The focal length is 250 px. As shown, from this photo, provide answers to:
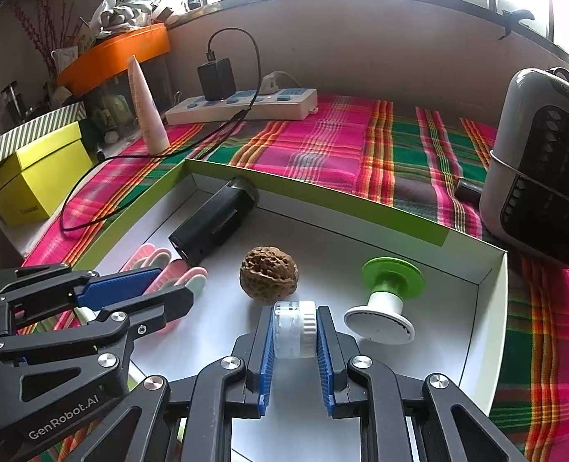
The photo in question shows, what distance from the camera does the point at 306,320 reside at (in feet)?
0.332

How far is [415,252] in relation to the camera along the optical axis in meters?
0.136

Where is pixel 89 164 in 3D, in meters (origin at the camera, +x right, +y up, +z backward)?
(-0.362, 0.132, -0.358)

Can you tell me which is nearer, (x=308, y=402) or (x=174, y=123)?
(x=308, y=402)

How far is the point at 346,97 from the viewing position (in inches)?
14.45

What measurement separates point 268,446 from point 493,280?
5.57 inches

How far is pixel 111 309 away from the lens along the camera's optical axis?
8.9cm

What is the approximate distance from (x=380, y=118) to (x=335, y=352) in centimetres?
30.9

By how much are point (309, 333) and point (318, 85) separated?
1.468 ft

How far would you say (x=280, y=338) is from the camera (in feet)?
0.339

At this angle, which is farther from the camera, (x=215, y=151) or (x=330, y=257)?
(x=215, y=151)

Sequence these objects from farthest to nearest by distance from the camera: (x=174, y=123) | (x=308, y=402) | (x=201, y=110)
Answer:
1. (x=174, y=123)
2. (x=201, y=110)
3. (x=308, y=402)

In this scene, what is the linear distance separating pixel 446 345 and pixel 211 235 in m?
0.152

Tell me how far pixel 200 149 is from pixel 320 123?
0.152m

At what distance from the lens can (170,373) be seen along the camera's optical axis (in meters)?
0.113

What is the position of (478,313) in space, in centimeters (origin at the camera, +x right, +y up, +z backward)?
(10.8, -4.4, -10.5)

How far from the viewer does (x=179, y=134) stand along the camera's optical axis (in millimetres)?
346

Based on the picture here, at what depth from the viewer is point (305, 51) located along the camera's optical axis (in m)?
0.376

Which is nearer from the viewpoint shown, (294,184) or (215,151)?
(294,184)

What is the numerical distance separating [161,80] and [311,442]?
0.636 meters

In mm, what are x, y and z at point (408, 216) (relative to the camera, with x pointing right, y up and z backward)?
(67, 9, -126)

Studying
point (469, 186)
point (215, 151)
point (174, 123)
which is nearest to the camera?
point (469, 186)

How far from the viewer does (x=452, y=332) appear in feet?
0.350
